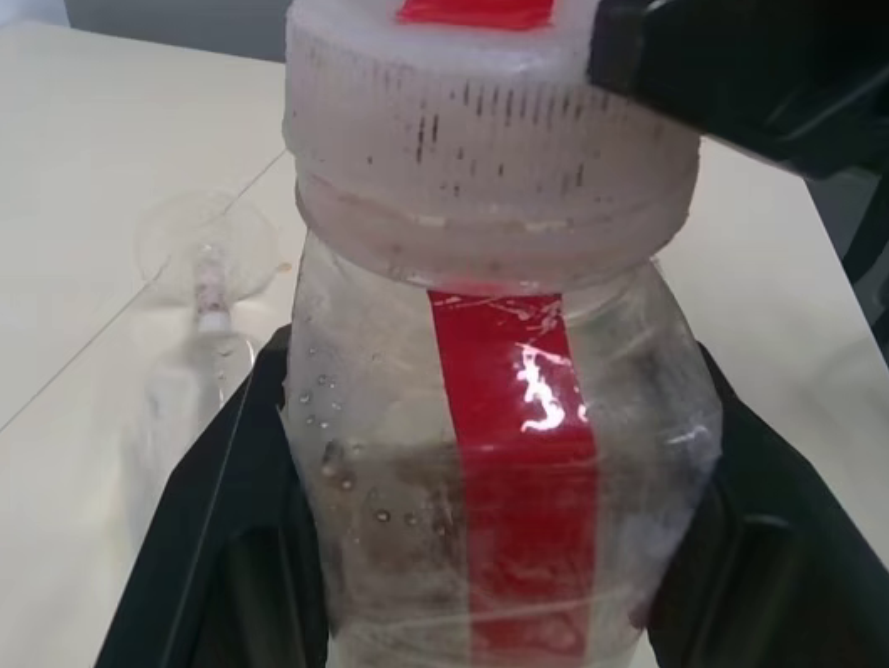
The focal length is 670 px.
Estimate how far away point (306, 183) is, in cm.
6.1
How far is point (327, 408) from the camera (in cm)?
6.1
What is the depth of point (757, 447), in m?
0.06
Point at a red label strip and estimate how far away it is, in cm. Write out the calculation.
Pixel: (525, 442)
Opposite edges: (464, 485), (595, 469)
Size in the image = √((595 − 464)² + (485 − 469)²) = 132 px
Physical size ≈ 1.1 cm
Distance from the camera = focal length × physical size / size in the image = 670 × 1.1 / 132 = 5.6 cm
